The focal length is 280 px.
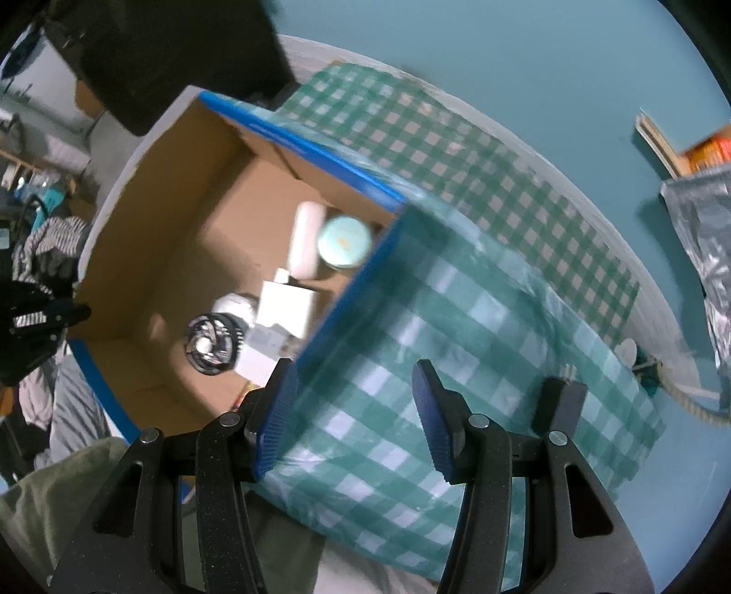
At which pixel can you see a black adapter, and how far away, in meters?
(560, 405), 0.205 meters

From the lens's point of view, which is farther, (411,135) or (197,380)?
(411,135)

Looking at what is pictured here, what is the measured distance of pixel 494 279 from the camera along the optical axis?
0.255 m

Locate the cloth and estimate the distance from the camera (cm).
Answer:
[457, 320], 25.8 cm

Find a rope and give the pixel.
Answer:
[695,407]

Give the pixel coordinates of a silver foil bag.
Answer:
(704, 256)

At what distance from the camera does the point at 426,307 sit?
0.858 ft

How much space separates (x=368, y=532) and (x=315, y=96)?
0.940 metres

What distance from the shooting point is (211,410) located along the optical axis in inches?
10.92

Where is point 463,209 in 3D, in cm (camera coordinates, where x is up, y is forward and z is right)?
(19.1, 57.5, 24.4)

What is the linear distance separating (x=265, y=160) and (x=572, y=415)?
43.3 cm

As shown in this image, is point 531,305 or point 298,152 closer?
point 298,152

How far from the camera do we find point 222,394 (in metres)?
0.277

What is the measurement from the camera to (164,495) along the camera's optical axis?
47mm

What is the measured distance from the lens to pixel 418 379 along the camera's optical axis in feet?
0.356

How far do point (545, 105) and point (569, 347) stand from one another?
500 millimetres

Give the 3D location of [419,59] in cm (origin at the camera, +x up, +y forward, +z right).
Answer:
(58.4, 50.1, 16.3)

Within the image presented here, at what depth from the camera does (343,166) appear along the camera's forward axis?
0.537 ft

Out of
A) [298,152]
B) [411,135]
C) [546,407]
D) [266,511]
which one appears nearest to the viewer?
[298,152]

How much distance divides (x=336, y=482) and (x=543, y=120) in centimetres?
74.9

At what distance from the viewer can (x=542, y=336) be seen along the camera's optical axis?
246 mm
